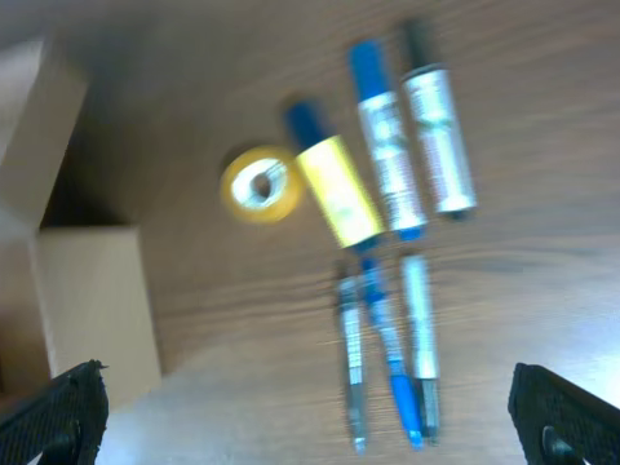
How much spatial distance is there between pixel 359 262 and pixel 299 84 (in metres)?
0.142

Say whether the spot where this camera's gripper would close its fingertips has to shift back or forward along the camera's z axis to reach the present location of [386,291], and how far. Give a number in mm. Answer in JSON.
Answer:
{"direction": "forward", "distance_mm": 212}

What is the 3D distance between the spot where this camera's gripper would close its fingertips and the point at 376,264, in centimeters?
21.8

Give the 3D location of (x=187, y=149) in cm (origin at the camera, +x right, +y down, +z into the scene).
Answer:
(-10.1, -6.9, 34.7)

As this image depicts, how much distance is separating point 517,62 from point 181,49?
256 millimetres

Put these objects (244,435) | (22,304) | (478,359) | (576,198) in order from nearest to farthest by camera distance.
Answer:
(576,198) < (478,359) < (244,435) < (22,304)

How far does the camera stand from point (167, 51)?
34.8cm

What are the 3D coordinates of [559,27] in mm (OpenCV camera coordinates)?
(162, -133, 268)

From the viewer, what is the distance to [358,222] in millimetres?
296

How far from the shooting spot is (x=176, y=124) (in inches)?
13.73

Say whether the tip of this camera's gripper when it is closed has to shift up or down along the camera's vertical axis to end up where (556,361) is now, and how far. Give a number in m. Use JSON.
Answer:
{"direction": "down", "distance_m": 0.052}

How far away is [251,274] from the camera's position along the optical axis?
0.337 m

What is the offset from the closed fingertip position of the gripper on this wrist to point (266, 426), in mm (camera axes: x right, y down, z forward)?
(-35, 123, 245)

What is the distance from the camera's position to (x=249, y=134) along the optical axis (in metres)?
0.331

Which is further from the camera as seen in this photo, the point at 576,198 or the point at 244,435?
the point at 244,435

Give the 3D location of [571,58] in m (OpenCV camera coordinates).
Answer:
(0.169, -0.112, 0.267)

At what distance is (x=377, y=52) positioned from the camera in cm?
30.0

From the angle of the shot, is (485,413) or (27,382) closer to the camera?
(485,413)

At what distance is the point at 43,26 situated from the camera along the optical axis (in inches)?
15.06

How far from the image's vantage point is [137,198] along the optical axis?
0.363 meters

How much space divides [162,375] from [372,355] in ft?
0.612

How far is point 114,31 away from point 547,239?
0.383 metres

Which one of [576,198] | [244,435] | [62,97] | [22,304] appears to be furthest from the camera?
[22,304]

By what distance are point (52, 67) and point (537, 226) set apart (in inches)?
14.37

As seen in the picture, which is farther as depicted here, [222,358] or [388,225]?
[222,358]

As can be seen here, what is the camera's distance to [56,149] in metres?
0.308

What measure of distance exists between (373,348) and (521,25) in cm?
24.5
